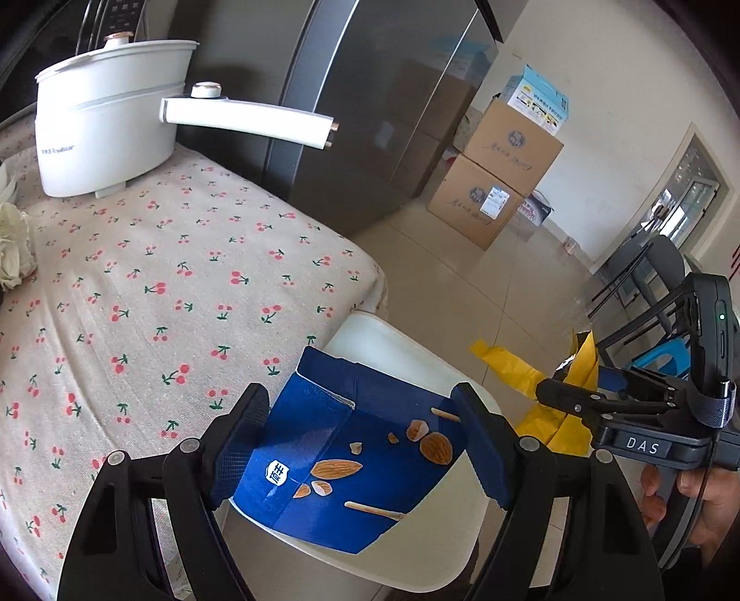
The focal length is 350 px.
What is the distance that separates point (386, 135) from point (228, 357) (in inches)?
22.41

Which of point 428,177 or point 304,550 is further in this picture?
point 428,177

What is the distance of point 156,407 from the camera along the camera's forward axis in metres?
0.121

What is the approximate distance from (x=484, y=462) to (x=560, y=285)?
1755 millimetres

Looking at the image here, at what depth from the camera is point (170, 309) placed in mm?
163

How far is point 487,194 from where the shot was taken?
1.006 meters

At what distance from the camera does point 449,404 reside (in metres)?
0.096

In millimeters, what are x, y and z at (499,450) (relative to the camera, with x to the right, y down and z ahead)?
(36, 36, 63)

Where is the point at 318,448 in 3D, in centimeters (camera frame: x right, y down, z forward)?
(-1.4, 4.3, 8.2)

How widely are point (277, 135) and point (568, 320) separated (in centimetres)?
145.1

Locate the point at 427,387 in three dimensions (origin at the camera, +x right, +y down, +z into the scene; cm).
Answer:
(7.5, 8.5, 31.1)

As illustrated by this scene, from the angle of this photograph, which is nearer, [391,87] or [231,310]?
[231,310]

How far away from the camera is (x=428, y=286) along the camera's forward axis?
815 millimetres

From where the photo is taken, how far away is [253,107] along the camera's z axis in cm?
22.5

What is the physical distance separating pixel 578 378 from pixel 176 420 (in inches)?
9.99

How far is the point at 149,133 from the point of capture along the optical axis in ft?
0.675

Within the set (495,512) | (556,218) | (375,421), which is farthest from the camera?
(556,218)

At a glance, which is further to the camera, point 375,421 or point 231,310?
point 231,310

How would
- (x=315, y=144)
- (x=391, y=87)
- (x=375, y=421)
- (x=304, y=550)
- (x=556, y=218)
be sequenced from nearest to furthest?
(x=375, y=421) < (x=304, y=550) < (x=315, y=144) < (x=391, y=87) < (x=556, y=218)

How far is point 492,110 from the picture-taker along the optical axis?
802mm

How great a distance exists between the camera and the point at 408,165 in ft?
2.531

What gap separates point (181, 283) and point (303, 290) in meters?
0.095

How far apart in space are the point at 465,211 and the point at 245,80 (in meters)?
0.996
